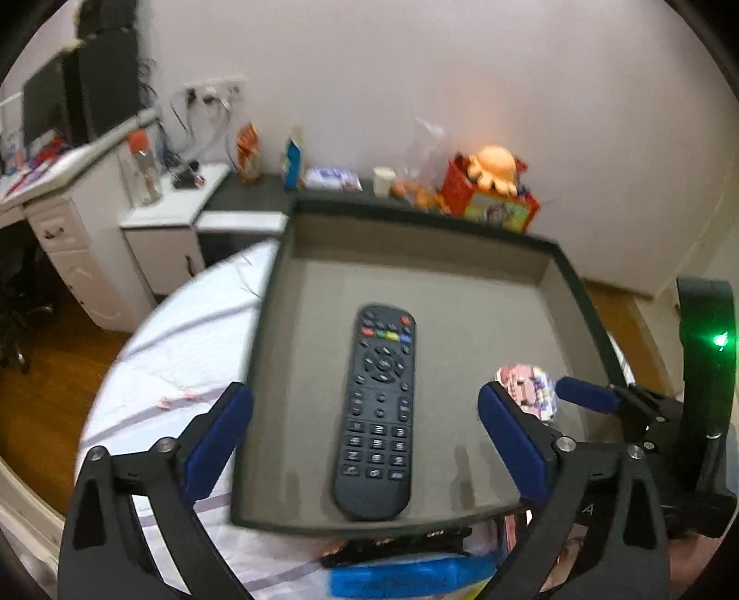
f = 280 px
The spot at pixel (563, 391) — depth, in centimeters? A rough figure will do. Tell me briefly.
Somewhere near 17cm.
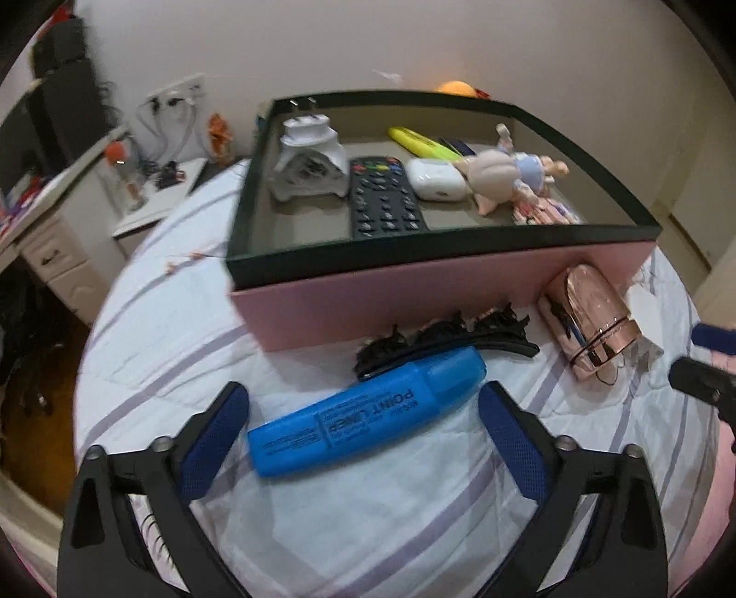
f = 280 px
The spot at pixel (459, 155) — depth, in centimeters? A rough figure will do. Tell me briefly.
Somewhere near 21cm.
